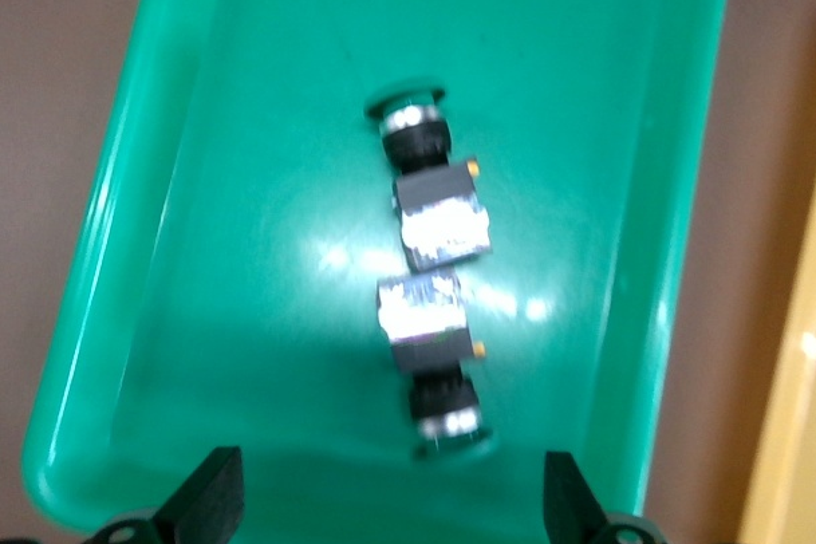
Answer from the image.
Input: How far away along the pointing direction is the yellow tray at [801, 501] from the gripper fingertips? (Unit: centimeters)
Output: 7.1 centimeters
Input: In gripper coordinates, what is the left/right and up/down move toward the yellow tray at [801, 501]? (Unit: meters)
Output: right by 0.186 meters and down by 0.056 meters
